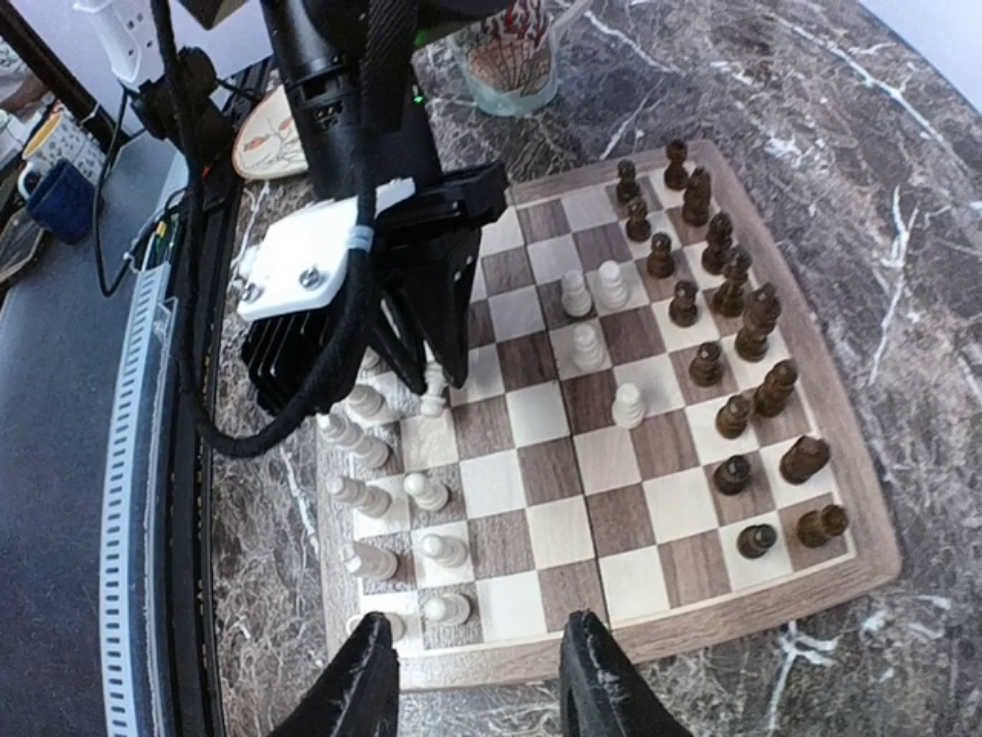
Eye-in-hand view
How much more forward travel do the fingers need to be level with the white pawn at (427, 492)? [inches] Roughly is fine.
~5 inches
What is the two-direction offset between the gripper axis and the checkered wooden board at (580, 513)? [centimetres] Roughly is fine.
right 5 centimetres / down 8 centimetres
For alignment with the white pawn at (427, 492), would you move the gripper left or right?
left
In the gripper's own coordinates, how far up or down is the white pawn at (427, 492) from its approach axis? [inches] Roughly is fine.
down 3 inches
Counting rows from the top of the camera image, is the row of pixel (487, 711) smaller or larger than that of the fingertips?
larger
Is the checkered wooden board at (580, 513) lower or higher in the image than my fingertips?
higher
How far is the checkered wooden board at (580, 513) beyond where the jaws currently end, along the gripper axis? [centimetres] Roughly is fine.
~12 centimetres
